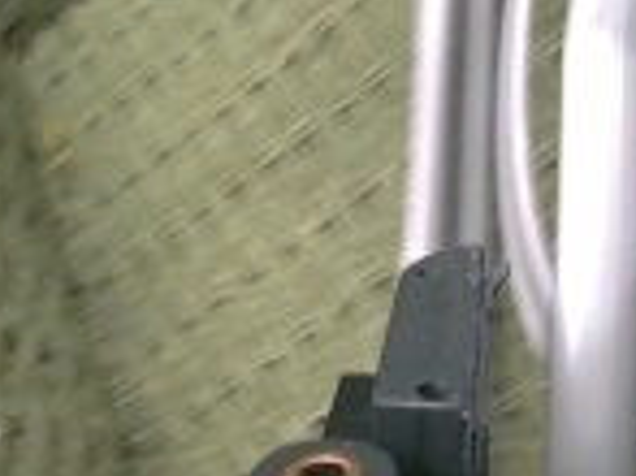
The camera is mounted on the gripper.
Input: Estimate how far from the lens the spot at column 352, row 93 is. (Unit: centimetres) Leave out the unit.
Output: 25.9
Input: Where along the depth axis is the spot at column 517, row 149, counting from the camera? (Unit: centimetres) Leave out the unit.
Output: 21.2
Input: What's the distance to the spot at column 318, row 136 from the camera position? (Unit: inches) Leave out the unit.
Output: 10.3
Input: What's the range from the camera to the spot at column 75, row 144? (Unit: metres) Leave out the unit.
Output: 0.308
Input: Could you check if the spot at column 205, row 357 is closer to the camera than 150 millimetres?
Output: Nope
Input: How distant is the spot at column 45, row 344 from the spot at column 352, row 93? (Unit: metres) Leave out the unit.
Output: 0.103
